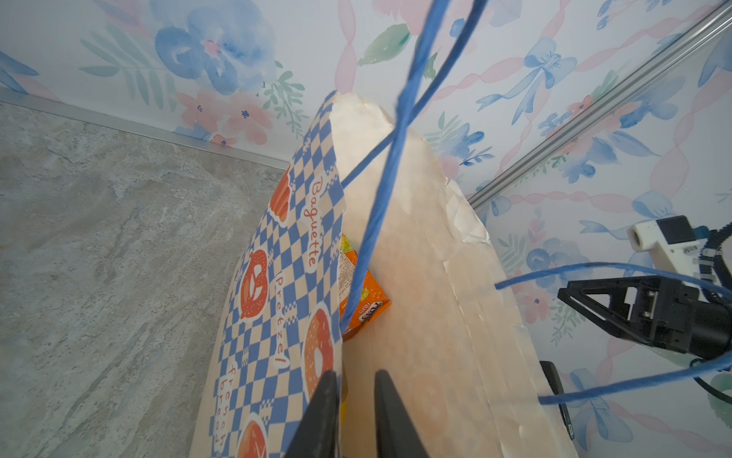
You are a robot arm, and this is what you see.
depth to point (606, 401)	24.4 inches.
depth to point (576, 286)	12.9 inches.
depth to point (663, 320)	10.8 inches.
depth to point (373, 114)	8.7 inches.
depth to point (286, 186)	7.1 inches.
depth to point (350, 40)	15.8 inches.
